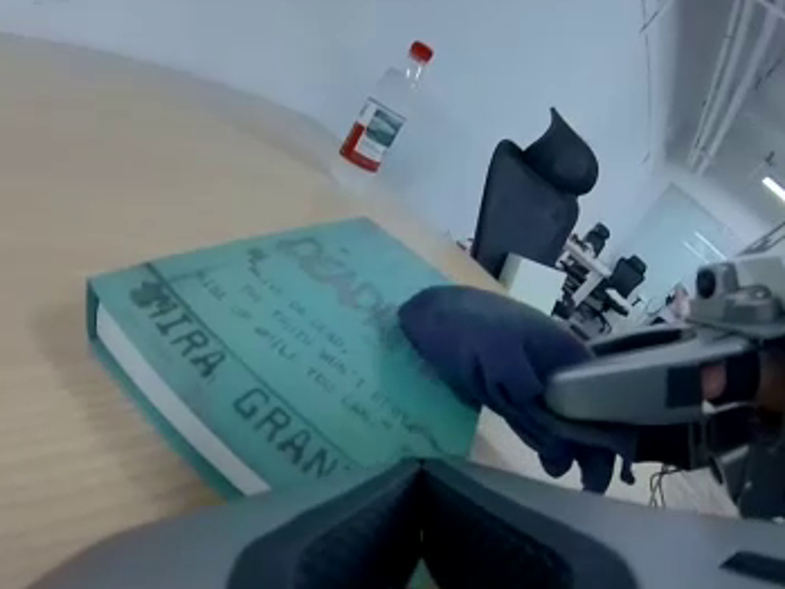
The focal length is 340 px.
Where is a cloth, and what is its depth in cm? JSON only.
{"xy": [498, 351], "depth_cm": 16.5}
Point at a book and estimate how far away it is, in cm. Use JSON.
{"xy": [268, 360], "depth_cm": 13.3}
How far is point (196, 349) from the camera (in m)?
0.117
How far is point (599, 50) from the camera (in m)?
1.318
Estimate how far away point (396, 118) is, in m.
0.449
